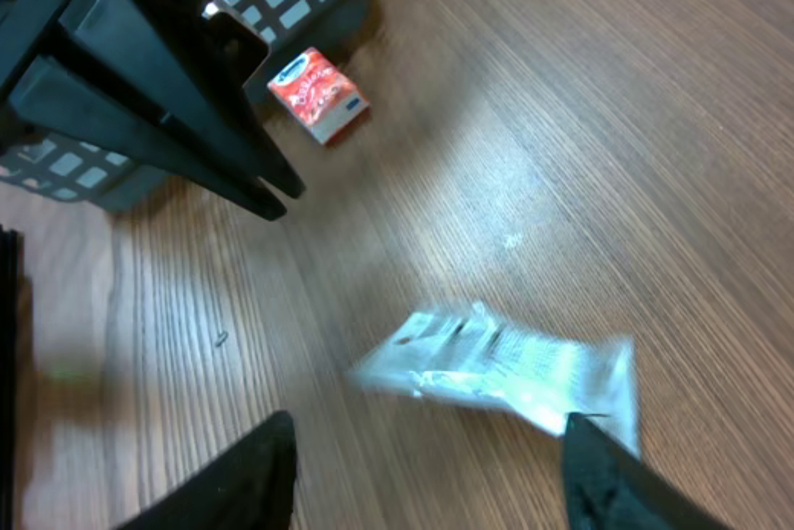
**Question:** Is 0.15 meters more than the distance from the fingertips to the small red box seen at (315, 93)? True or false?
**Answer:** false

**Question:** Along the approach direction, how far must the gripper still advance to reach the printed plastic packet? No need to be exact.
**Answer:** 0.16 meters

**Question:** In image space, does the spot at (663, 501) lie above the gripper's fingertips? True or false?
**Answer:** false

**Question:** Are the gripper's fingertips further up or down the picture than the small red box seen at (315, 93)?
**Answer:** down

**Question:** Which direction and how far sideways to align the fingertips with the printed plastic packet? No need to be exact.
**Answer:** right 0.04 meters

